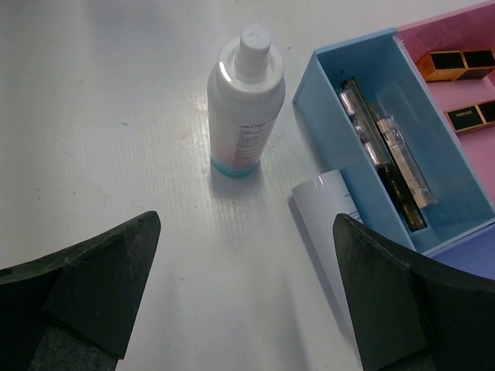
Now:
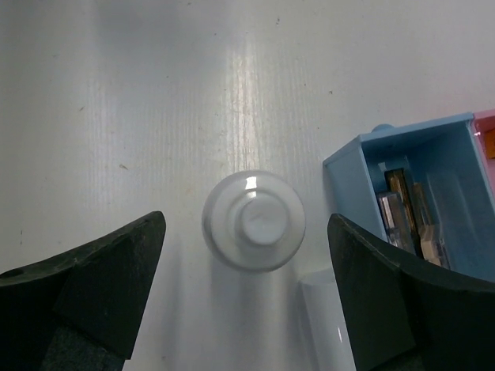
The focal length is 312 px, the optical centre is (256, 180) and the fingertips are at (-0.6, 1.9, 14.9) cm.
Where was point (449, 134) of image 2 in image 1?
[382, 47]
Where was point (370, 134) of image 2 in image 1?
[323, 48]
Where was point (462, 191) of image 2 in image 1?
[403, 93]
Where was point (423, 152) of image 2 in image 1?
[369, 77]
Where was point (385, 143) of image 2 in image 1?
[336, 63]
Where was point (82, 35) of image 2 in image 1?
[75, 28]
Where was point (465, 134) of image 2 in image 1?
[394, 45]
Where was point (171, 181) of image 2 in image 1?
[168, 130]
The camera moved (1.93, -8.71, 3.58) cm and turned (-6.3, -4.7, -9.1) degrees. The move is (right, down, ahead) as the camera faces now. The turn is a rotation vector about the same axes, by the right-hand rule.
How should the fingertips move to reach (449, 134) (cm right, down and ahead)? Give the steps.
Same point in image 1: (382, 47)
Lens distortion: small
Without the rotation = (382, 47) rotated by (6.3, 4.7, 9.1) degrees = (445, 24)
Parallax in y = 24 - 134 = -110 px
Pixels from centre = 24 - 180 = -156 px
Depth = (focal length * move down - pixels from centre * move ahead) / parallax = (312 * (-8.71) - (-156) * 3.58) / (-110) = (-2717.52 - (-558.48)) / (-110) = -2159.04 / (-110) = 19.6 cm
Right of the camera: about 12.3 cm
Down from the camera: about -3.0 cm
From the fingertips = (right, down, depth) - fingertips = (12.3, -3.0, 19.6) - (-0.6, 1.9, 14.9) = (12.9, -4.9, 4.7) cm
Between the fingers? no
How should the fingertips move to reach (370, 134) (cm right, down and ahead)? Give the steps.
Same point in image 1: (323, 48)
Lens distortion: small
Without the rotation = (323, 48) rotated by (6.3, 4.7, 9.1) degrees = (379, 17)
Parallax in y = 17 - 134 = -117 px
Pixels from centre = 17 - 180 = -163 px
Depth = (focal length * move down - pixels from centre * move ahead) / parallax = (312 * (-8.71) - (-163) * 3.58) / (-117) = (-2717.52 - (-583.54)) / (-117) = -2133.98 / (-117) = 18.2 cm
Right of the camera = (x - centre x) * depth / focal length = (370 - 256) * 18.2 / 312 = 6.6 cm
Down from the camera = (y - centre y) * depth / focal length = (134 - 180) * 18.2 / 312 = -2.7 cm
From the fingertips = (right, down, depth) - fingertips = (6.6, -2.7, 18.2) - (-0.6, 1.9, 14.9) = (7.2, -4.6, 3.3) cm
Between the fingers? no
